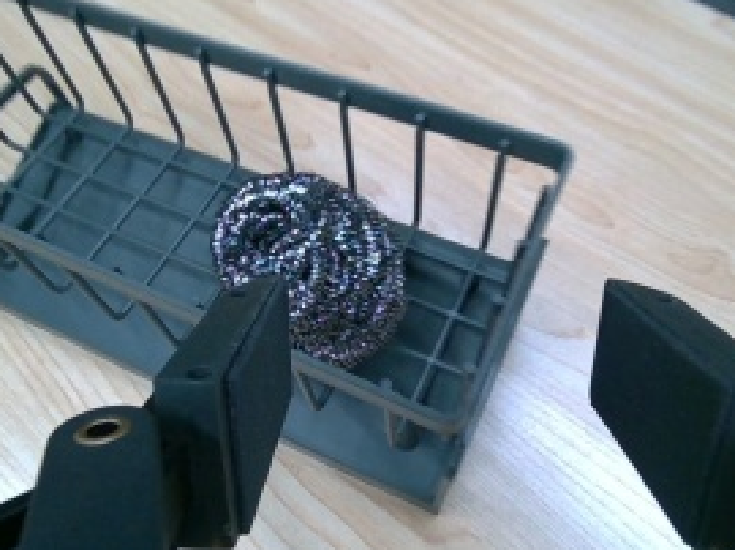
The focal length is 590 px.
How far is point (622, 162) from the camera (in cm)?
29.9
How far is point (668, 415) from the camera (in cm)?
8.1
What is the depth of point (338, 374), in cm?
13.7
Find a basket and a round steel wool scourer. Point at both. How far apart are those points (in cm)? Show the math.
Basket: pixel (61, 126), depth ≈ 25.9 cm
Round steel wool scourer: pixel (300, 230), depth ≈ 16.1 cm
Difference in the image plane ≈ 13.4 cm
Depth difference = 25.9 - 16.1 = 9.8 cm
Straight-line distance = √(difference in the image plane² + depth difference²) = √(13.4² + 9.8²) = 16.6 cm
